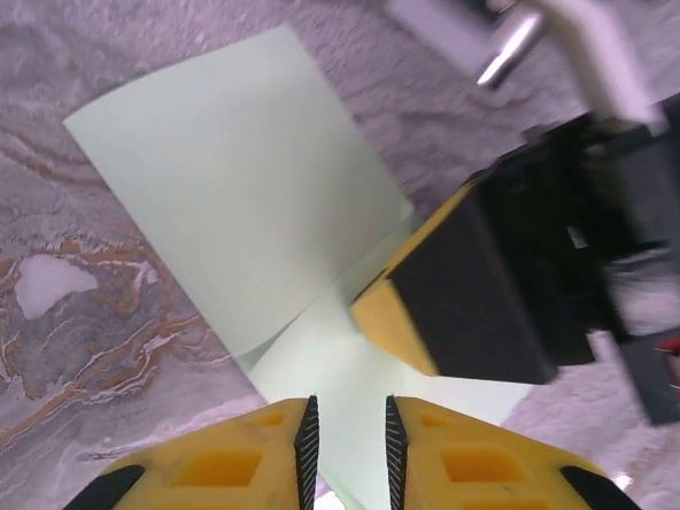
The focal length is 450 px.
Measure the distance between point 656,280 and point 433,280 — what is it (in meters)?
0.055

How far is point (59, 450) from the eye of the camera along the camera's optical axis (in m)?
0.135

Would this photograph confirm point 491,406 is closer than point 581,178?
No

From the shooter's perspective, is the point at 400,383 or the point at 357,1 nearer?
the point at 400,383

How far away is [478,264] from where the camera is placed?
12.3 cm

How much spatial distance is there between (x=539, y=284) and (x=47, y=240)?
0.149 metres

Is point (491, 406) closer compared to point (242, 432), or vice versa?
point (242, 432)

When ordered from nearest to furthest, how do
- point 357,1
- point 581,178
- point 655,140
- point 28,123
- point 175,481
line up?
point 175,481 < point 655,140 < point 581,178 < point 28,123 < point 357,1

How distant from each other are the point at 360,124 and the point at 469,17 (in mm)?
80

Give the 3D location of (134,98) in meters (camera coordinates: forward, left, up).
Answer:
(0.158, 0.072, 0.055)

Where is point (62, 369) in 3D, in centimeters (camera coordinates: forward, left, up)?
(13.8, 8.5, -3.5)

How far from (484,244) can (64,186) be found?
132mm

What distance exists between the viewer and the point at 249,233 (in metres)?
0.166

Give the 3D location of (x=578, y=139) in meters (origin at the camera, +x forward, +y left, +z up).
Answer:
(0.124, -0.067, 0.032)

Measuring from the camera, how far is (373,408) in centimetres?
17.3

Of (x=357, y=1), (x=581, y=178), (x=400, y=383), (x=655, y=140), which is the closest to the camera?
(x=655, y=140)

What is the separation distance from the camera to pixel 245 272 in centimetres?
16.3

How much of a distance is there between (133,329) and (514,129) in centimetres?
19.1

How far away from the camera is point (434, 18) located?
0.120 metres

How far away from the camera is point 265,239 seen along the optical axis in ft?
0.549

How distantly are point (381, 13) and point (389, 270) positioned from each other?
0.128 metres

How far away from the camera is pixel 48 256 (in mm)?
141

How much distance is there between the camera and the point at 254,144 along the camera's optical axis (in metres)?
0.172
